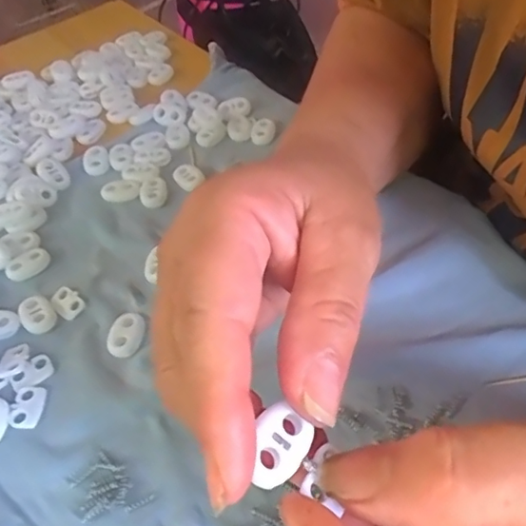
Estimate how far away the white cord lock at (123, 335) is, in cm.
25.3
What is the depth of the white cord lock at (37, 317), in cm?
26.3
